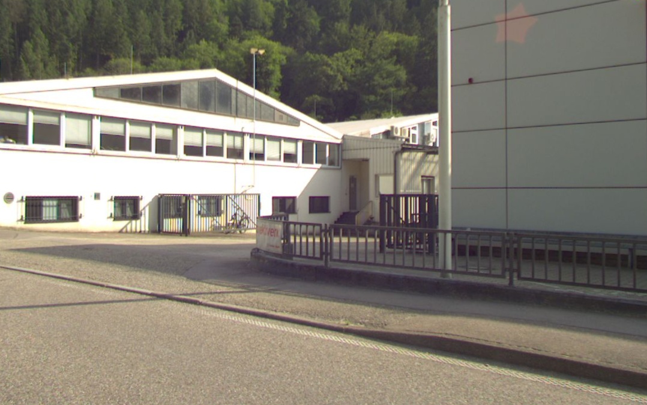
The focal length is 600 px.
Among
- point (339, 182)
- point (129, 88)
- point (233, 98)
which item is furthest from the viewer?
point (339, 182)

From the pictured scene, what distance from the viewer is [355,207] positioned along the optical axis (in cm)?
3537

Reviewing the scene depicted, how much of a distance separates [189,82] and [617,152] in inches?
643

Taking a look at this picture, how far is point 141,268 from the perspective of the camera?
9.86 meters

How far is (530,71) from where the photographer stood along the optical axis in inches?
593

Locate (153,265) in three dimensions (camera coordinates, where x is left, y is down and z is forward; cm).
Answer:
(297, 108, 1024)

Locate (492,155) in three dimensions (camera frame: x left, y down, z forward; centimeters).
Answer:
(-421, -117, 1562)

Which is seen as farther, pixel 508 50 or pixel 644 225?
pixel 508 50

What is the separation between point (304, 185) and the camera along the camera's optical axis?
31037 millimetres

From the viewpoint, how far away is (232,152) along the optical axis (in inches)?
1087

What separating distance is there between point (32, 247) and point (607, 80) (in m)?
13.7

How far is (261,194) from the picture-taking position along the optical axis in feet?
92.7

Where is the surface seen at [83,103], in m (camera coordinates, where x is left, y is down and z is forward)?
(8.52, -3.41, 20.34)

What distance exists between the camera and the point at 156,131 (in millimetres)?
23093

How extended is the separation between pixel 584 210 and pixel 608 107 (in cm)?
232

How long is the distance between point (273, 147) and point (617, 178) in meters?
17.6

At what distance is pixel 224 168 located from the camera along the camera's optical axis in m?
26.1

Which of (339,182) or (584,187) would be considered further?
(339,182)

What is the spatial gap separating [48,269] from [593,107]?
39.7 ft

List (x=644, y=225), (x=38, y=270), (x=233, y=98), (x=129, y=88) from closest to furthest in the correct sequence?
(x=38, y=270) < (x=644, y=225) < (x=129, y=88) < (x=233, y=98)

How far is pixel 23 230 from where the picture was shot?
1860cm

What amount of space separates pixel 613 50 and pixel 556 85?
1346 millimetres
